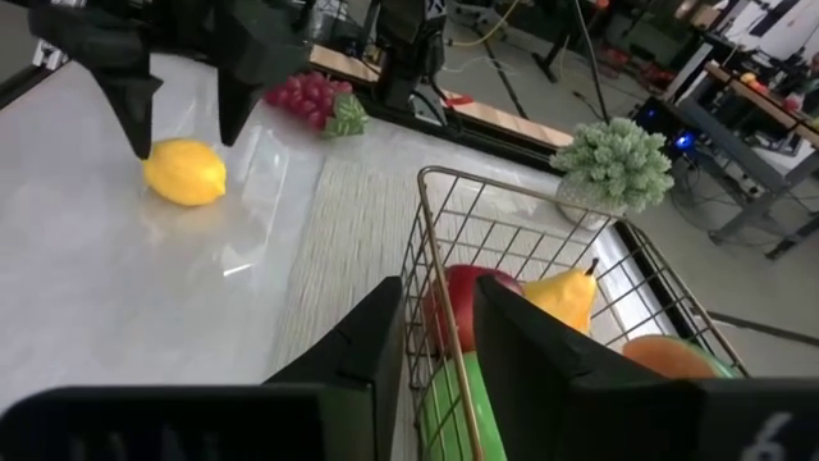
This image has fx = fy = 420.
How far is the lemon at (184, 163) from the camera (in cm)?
34.5
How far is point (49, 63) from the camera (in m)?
0.41
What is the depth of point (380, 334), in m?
0.07
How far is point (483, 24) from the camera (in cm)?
403.8
